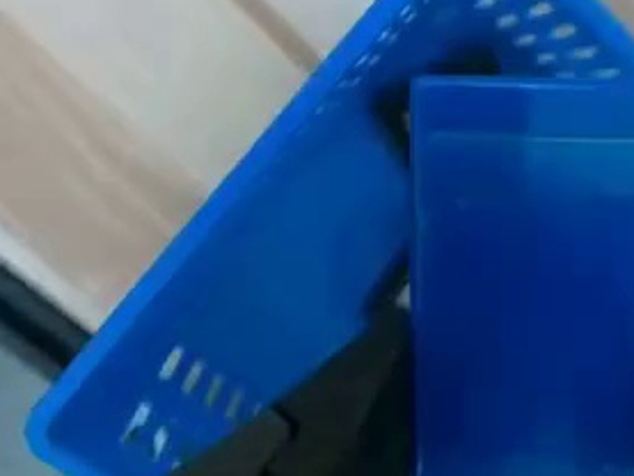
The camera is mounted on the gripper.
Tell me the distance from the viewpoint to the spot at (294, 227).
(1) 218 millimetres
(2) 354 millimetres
1
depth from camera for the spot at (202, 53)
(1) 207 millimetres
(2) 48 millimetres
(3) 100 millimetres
1
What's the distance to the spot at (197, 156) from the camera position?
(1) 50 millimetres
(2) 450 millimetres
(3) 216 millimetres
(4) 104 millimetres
3
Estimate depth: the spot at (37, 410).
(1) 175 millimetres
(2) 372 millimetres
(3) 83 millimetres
1
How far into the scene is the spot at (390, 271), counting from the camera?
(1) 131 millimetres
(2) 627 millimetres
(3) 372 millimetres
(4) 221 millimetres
4
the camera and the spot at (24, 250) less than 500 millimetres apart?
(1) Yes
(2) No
1
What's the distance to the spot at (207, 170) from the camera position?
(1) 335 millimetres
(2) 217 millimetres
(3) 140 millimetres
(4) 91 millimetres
2
